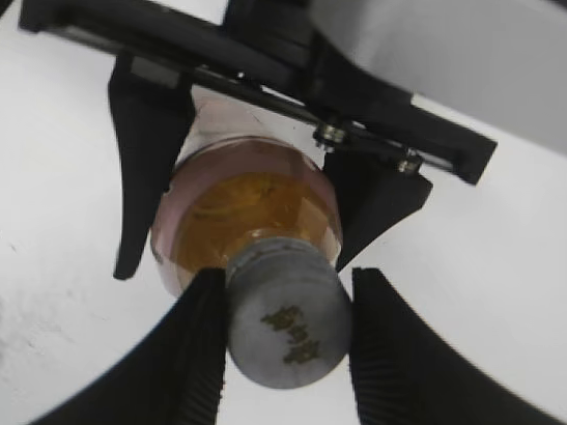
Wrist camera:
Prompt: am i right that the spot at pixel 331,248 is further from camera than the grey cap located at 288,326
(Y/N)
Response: Y

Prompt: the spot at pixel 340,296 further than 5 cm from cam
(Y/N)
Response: Y

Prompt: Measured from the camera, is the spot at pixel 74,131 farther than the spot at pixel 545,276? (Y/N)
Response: N

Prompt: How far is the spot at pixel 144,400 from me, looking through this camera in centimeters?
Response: ~7.1 cm

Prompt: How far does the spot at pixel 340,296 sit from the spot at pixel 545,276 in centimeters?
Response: ~35.4 cm

